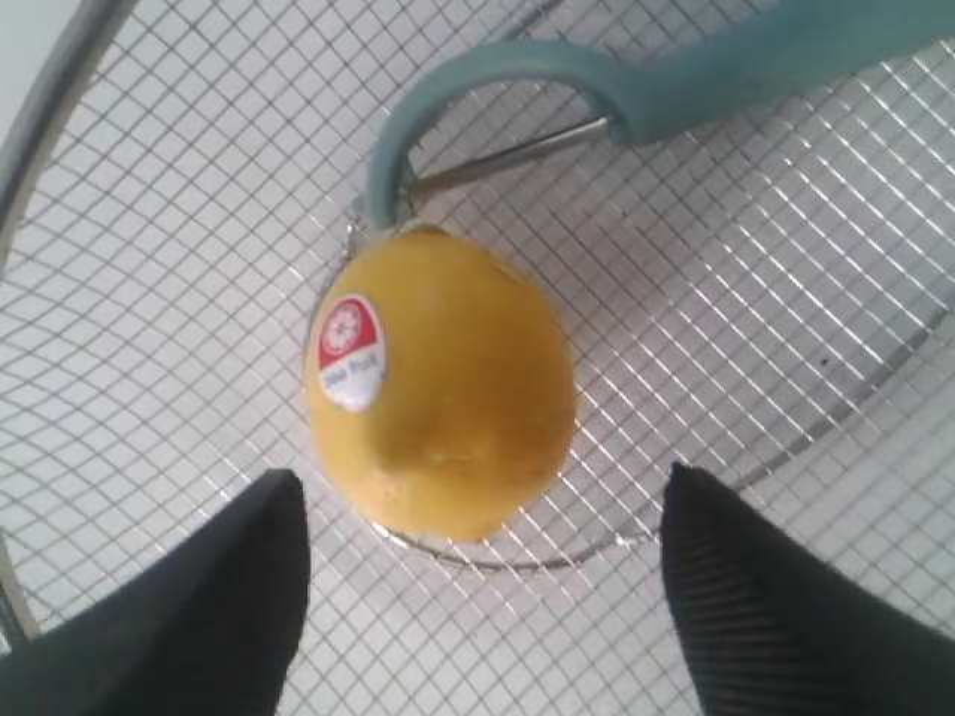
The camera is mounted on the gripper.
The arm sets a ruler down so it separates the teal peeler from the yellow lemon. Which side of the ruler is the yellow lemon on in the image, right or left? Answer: left
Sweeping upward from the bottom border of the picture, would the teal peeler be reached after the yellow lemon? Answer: yes
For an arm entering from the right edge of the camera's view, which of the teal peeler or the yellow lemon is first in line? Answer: the teal peeler
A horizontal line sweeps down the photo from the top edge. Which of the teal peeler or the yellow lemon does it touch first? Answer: the teal peeler
